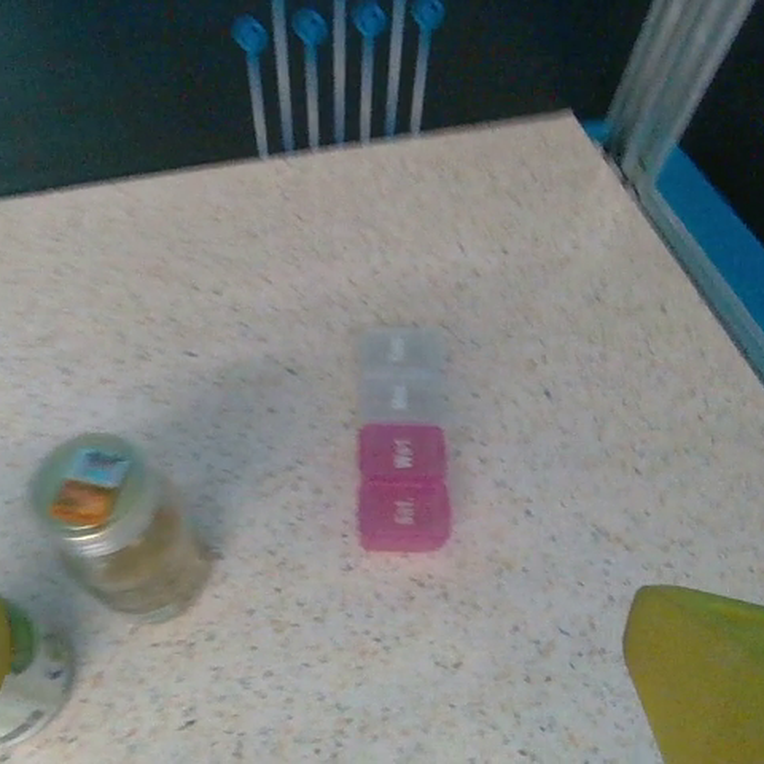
If a plan requires the brown vial to be left of the gripper in the camera view, is that requirement met?
=> yes
Which way must the camera pan, right or left, for the brown vial to arrive at the middle of the frame?
=> left
